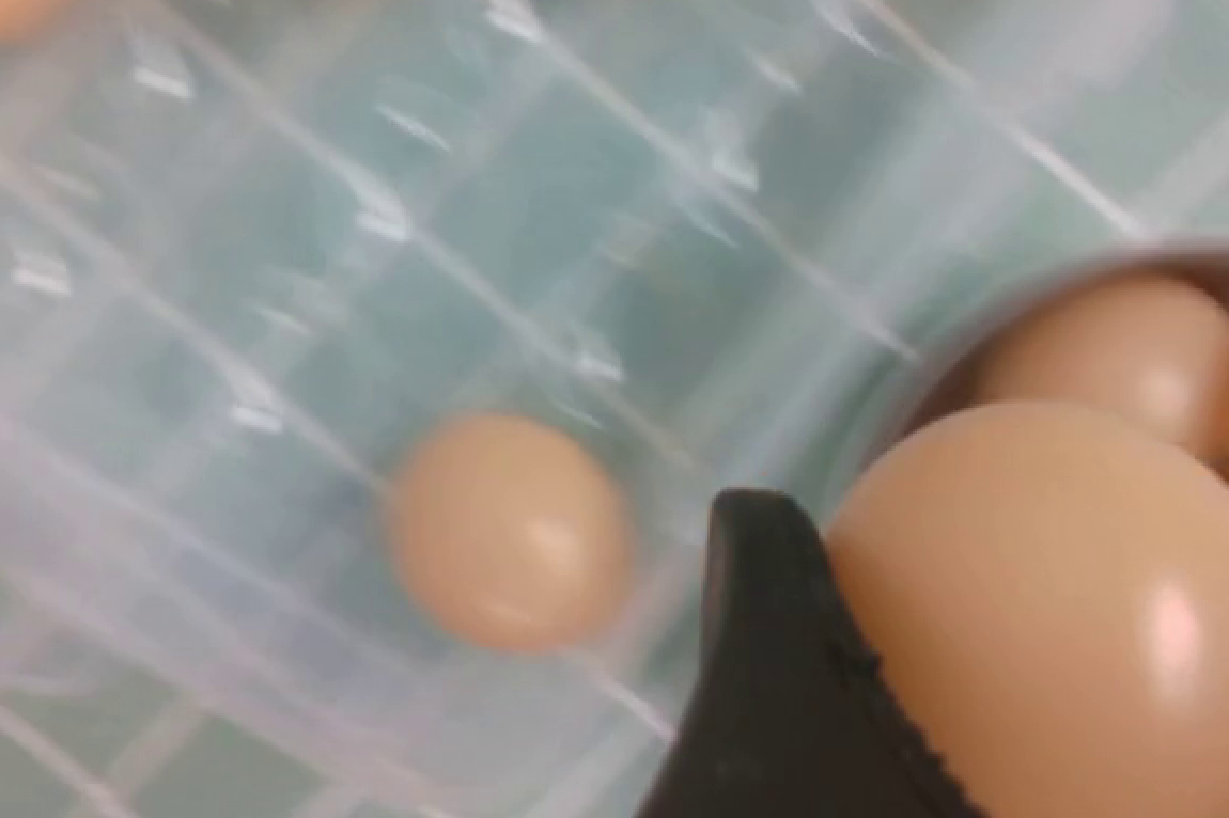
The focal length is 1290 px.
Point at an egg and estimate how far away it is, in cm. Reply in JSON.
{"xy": [537, 552], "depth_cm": 10.0}
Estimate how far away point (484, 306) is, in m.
0.26
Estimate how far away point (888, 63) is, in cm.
24.9
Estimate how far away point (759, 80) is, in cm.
25.1
